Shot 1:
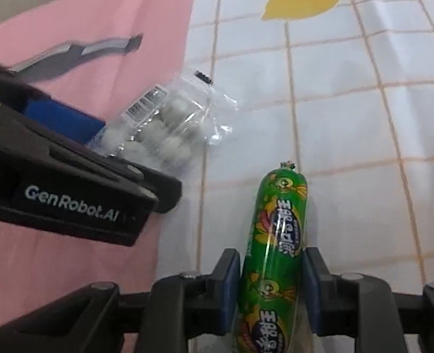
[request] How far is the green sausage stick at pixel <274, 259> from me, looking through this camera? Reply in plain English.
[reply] Around 13.4 cm.
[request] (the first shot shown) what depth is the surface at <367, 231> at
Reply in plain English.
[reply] That's 16.8 cm.
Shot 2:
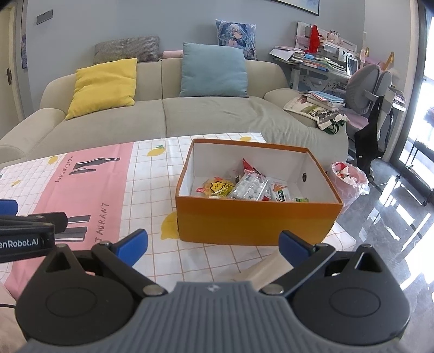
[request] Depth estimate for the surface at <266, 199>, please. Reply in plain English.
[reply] Depth: 44.6 cm.
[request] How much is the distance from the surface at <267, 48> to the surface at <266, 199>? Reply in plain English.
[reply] It comes to 159.4 cm.
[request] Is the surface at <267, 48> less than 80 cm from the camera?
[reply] Nope
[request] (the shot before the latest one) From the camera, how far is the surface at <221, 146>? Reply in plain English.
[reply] It's about 21.5 cm away.
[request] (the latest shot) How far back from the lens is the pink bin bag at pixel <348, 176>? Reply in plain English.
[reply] The camera is 93.4 cm from the pink bin bag at pixel <348, 176>.
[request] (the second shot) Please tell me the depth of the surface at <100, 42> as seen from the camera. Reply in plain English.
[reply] It's about 110.2 cm away.
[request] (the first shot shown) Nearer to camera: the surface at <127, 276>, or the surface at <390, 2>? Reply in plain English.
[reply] The surface at <127, 276>, by the look of it.
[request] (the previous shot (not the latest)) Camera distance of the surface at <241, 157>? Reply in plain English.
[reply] About 20.8 cm.
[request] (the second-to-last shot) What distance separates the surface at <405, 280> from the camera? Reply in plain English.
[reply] Depth: 15.1 cm.
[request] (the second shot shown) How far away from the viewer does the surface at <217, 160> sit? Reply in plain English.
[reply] The depth is 51.3 cm.
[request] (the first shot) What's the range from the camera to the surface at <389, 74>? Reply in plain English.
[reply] It's 21.0 cm away.
